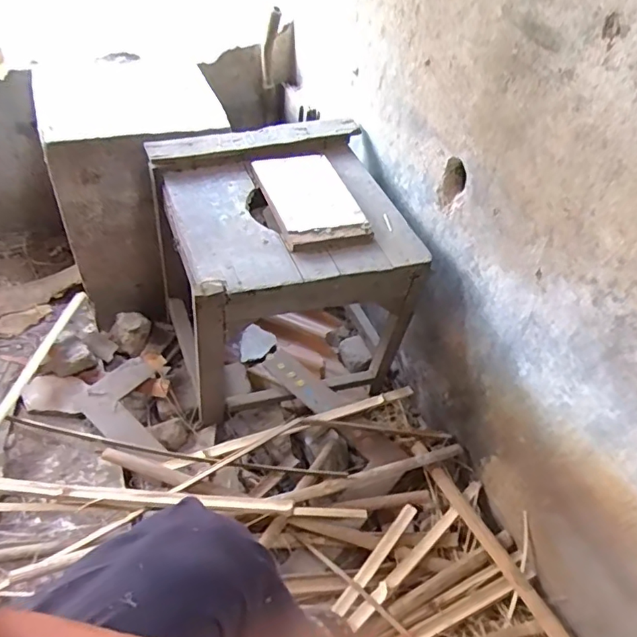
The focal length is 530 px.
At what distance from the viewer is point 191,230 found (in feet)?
3.026

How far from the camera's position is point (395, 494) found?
3.367ft

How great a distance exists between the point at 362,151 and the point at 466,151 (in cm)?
35.1

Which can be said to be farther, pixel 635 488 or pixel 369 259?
pixel 369 259

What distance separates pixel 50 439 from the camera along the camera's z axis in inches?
41.25

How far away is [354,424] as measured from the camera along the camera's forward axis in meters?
1.105

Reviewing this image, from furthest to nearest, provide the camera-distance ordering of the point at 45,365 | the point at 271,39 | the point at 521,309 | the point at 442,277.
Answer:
the point at 271,39, the point at 45,365, the point at 442,277, the point at 521,309

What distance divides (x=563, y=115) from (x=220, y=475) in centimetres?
84.7

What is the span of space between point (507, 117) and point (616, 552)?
2.205 ft

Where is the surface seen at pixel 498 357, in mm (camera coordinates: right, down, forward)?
(317, 68, 925)

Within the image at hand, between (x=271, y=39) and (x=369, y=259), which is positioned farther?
(x=271, y=39)

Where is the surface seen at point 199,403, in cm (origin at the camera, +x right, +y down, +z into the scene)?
(-25.6, 18.4, 113.8)

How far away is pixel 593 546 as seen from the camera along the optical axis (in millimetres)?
836

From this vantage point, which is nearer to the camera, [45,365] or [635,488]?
[635,488]

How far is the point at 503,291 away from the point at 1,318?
43.98 inches

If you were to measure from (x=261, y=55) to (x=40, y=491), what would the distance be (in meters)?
1.135

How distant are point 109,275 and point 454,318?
0.785m

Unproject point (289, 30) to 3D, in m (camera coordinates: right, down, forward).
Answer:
(-0.077, -0.757, 1.381)

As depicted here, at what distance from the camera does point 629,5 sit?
58.1cm

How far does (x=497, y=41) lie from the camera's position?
2.517 feet

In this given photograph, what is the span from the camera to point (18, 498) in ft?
3.041

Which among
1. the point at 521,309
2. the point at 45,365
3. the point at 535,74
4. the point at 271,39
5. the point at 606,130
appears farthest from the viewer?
the point at 271,39

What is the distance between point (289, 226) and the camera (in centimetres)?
93.5
